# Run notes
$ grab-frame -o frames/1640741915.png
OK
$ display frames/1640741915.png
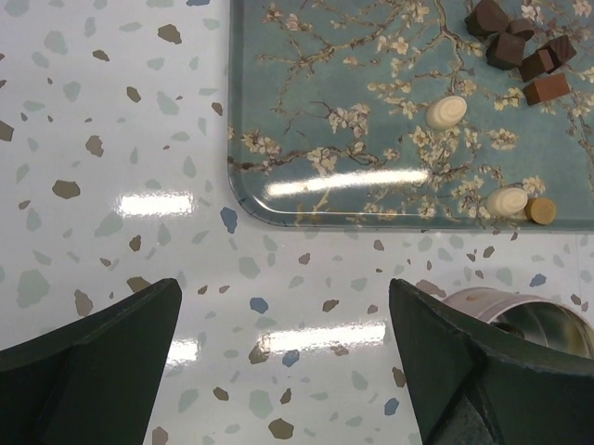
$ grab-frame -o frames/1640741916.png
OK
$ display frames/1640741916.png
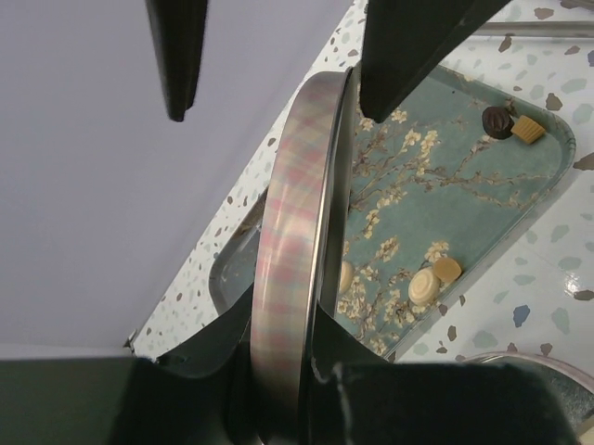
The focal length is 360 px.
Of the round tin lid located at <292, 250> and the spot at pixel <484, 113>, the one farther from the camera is the spot at pixel <484, 113>.
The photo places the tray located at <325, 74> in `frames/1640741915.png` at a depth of 30.8 cm.
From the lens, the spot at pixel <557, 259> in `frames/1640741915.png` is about 35.2 cm away.
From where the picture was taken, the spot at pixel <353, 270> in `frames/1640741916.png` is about 42.1 cm away.
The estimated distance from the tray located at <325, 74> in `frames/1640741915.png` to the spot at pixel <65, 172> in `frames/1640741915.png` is 22.1 cm.
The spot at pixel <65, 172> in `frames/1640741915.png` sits 27.0 cm from the camera.
